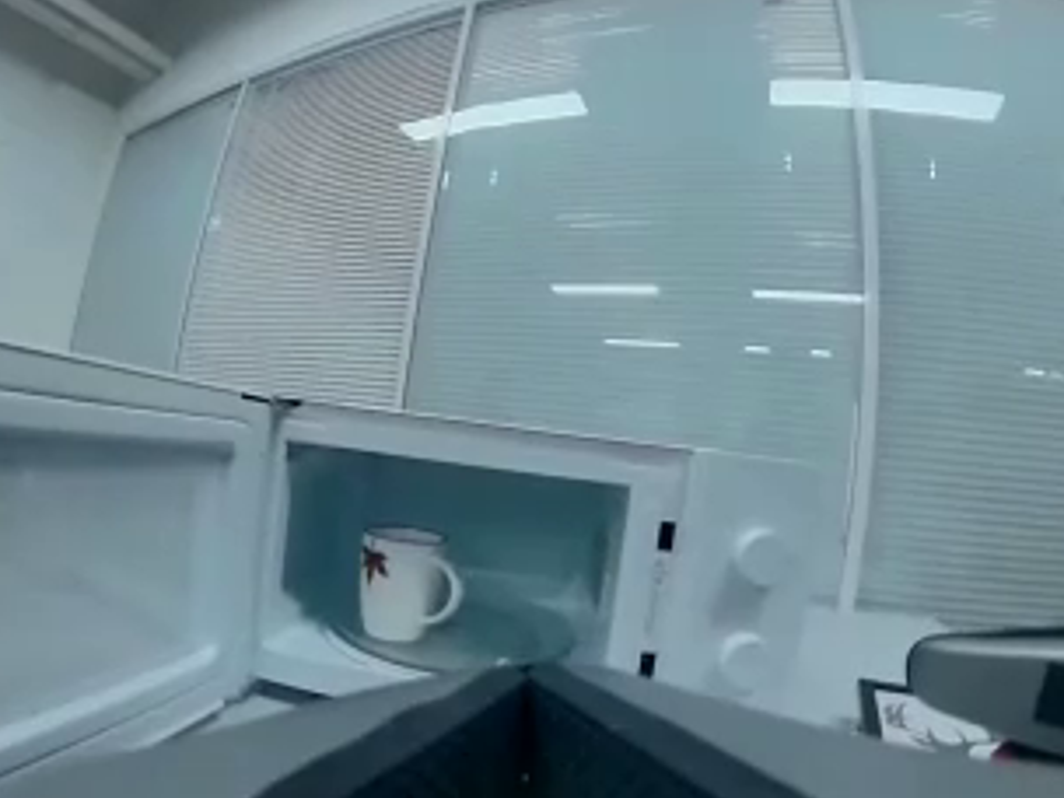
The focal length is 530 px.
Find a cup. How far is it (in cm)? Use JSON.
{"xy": [400, 561], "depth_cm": 43.7}
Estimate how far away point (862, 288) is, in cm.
96.6
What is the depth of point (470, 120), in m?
1.407
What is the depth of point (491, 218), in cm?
132.9
